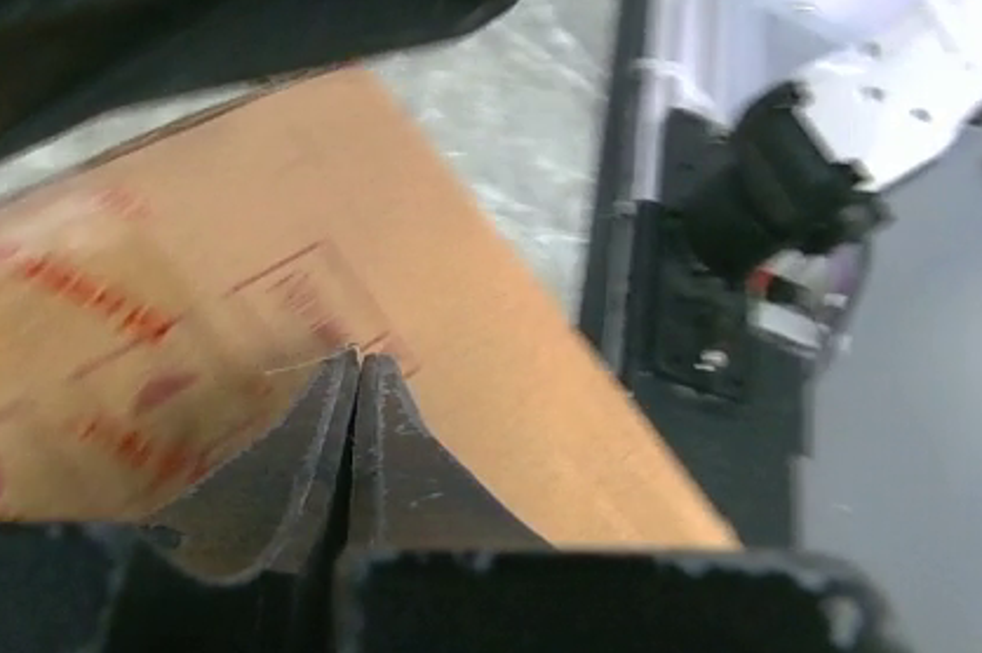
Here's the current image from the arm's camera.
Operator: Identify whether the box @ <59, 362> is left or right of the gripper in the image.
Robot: Left, I think.
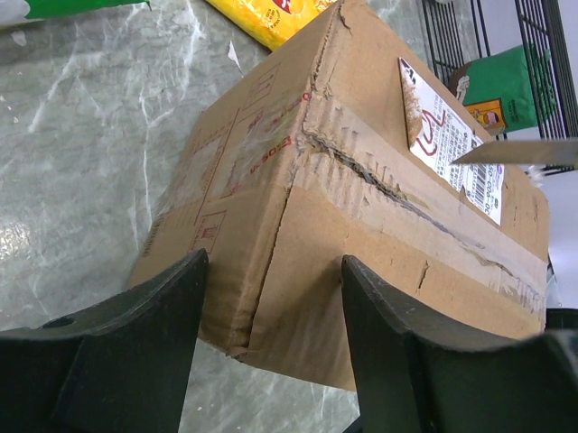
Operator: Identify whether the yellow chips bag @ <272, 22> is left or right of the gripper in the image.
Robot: Left, I think.
